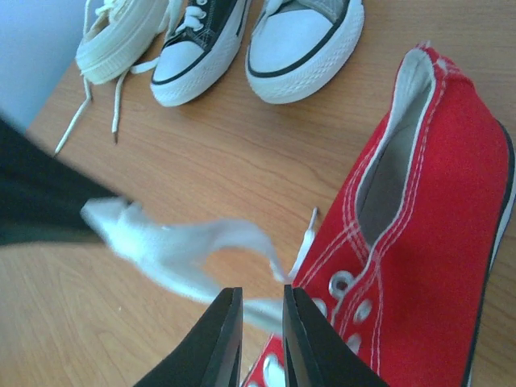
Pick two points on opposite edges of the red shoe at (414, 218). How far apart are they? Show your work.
Physical size ≈ 6.7 cm
Opposite edges: (344, 183), (494, 258)
Size in the image = sqrt((494 - 344)^2 + (258 - 183)^2) = 168 px
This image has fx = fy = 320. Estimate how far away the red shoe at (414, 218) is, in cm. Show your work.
Depth = focal length * physical size / size in the image = 320 * 6.7 / 168 = 12.8 cm
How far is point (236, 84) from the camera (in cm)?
29.5
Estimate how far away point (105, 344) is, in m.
0.257
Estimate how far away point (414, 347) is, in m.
0.119
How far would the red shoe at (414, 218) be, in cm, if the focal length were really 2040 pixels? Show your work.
Depth = focal length * physical size / size in the image = 2040 * 6.7 / 168 = 81.4 cm
